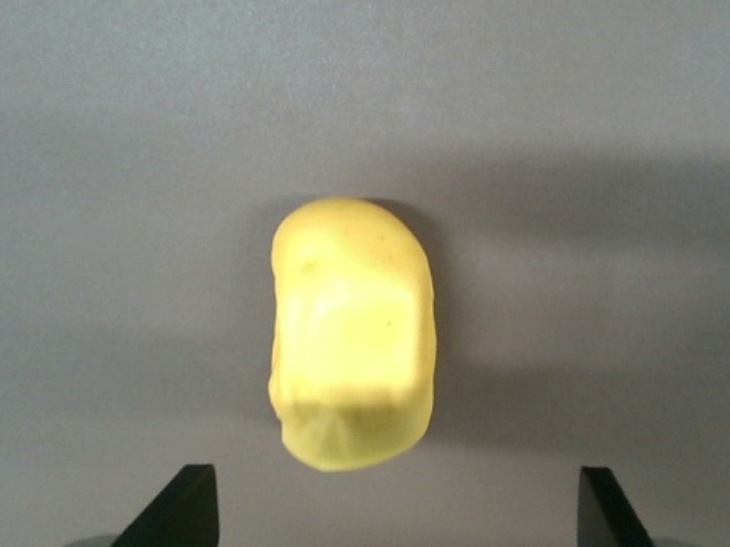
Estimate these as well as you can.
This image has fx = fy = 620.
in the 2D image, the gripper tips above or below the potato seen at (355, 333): Below
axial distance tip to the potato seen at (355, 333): 2.6 cm
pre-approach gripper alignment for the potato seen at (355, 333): Left 1.5 cm, then up 4.2 cm
